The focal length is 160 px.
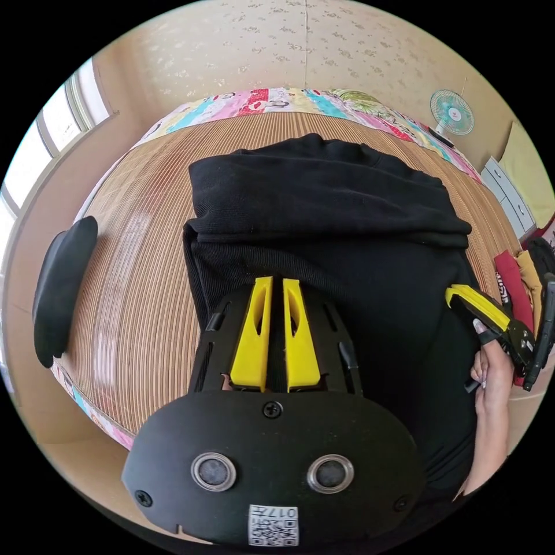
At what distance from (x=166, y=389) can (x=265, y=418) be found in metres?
0.186

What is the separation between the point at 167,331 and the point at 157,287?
0.065m

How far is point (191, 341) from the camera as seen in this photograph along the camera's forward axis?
0.541ft

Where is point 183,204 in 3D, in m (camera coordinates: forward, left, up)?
(0.241, 0.169, 0.137)

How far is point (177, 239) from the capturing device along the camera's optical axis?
216 mm

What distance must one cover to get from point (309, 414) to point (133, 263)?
310mm

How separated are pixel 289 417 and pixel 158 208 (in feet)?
1.182

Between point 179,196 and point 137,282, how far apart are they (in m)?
0.175

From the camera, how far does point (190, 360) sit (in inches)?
6.21

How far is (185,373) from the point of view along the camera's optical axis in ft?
0.500

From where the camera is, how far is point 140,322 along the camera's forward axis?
0.570 ft

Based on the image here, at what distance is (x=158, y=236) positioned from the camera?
0.727 ft

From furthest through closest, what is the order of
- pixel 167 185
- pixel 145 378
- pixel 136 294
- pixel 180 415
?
pixel 167 185, pixel 136 294, pixel 145 378, pixel 180 415

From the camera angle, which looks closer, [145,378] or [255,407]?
[255,407]

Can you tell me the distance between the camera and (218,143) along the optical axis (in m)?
0.318

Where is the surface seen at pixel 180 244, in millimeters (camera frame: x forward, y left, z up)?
(211, 146, 55)

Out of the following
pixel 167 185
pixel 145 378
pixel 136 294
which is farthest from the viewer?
pixel 167 185

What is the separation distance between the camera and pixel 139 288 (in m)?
0.191

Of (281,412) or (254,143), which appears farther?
(254,143)

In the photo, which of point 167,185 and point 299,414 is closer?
point 299,414

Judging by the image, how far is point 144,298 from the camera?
18.6cm

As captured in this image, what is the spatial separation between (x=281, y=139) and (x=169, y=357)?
1.573 feet

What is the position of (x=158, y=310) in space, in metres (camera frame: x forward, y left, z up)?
(0.179, 0.160, -0.036)
